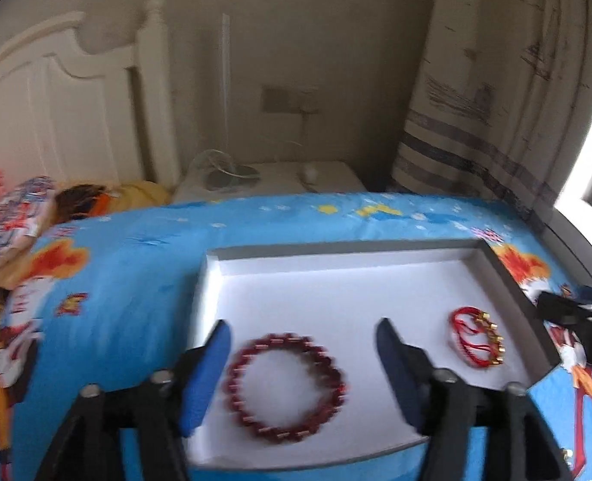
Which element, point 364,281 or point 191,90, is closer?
point 364,281

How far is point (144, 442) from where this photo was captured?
4.2cm

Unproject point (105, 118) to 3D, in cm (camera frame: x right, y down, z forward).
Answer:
(-56.3, -37.0, 57.4)

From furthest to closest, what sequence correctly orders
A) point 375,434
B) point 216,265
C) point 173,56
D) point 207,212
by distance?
point 173,56
point 207,212
point 216,265
point 375,434

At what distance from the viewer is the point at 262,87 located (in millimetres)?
665

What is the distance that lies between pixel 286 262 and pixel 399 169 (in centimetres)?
49.3

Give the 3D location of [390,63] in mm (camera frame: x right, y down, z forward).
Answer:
(281, -548, 643)

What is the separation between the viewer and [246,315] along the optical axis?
0.201m

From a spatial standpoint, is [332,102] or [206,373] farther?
[332,102]

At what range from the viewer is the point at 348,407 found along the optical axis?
14.6 centimetres

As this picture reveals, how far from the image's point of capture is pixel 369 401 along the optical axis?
148 millimetres

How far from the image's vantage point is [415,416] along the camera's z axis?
0.061 metres

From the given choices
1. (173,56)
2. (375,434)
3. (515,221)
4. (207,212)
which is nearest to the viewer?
(375,434)

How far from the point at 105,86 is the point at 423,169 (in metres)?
0.877

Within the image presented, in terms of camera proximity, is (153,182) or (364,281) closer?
(364,281)

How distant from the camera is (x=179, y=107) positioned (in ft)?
2.143

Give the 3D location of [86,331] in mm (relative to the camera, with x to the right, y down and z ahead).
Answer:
(-189, 77, 172)

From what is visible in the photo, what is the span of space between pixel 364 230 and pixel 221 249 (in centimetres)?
15.9

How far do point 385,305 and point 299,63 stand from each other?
70.1 centimetres

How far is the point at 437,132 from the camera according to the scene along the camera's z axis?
0.493 meters

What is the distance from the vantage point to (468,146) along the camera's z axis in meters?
0.481

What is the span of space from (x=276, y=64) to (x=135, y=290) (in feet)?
2.253

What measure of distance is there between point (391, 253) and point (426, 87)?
0.487 m
